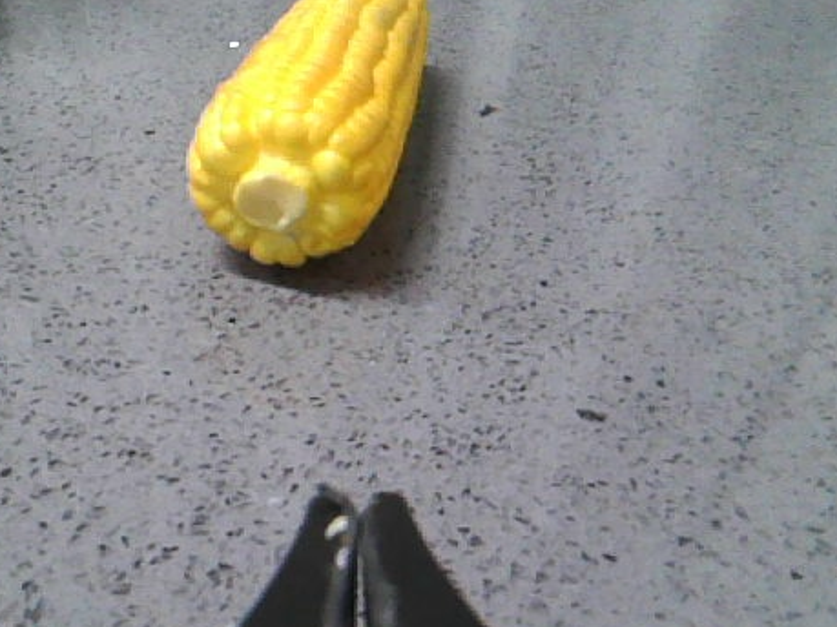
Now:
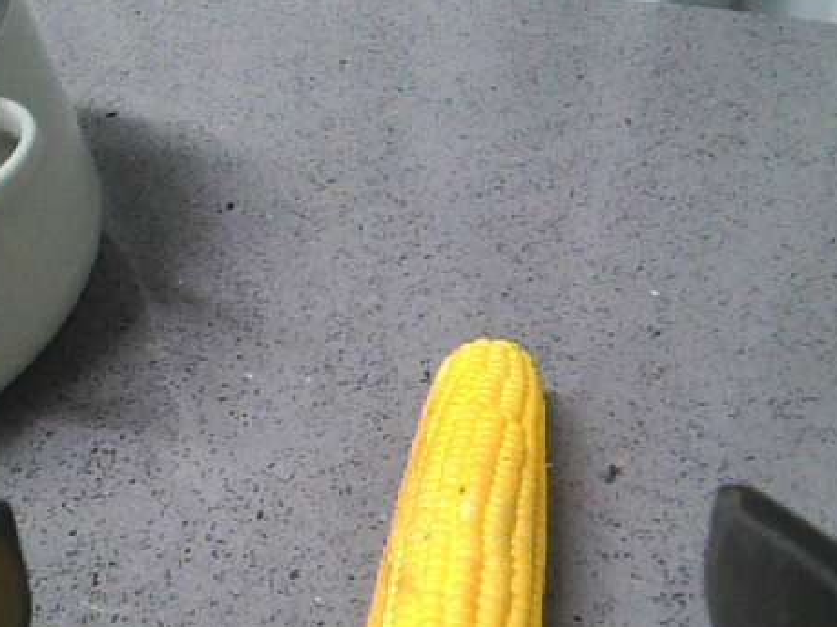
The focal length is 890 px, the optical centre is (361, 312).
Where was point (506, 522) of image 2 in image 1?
[384, 18]
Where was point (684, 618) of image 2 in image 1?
[550, 189]
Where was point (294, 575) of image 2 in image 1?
[149, 132]
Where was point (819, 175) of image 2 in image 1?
out of view
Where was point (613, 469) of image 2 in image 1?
[488, 108]
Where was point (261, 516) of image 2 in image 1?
[119, 98]
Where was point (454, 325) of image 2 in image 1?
hidden
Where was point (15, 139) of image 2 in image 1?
out of view
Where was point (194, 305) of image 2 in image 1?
out of view
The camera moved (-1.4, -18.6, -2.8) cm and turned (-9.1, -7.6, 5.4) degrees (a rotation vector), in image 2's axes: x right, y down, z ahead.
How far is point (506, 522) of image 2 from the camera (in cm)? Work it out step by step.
In image 1: (384, 18)
Lens distortion: small
With the camera's turn undone = (384, 18) rotated by (9.1, 7.6, -5.4) degrees = (472, -160)
Parallax in y = -160 − 522 = -682 px
Pixels from centre = -160 − 312 = -472 px
Depth = (focal length × move down − pixels from centre × move ahead) / parallax = (890 × (-18.6) − (-472) × (-2.8)) / (-682) = (-16554 − 1321.6) / (-682) = -17875.6 / (-682) = 26.2 cm
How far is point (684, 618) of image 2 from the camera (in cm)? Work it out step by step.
In image 1: (550, 189)
Lens distortion: small
With the camera's turn undone = (550, 189) rotated by (9.1, 7.6, -5.4) degrees = (667, 8)
Parallax in y = 8 − 618 = -610 px
Pixels from centre = 8 − 312 = -304 px
Depth = (focal length × move down − pixels from centre × move ahead) / parallax = (890 × (-18.6) − (-304) × (-2.8)) / (-610) = (-16554 − 851.2) / (-610) = -17405.2 / (-610) = 28.5 cm
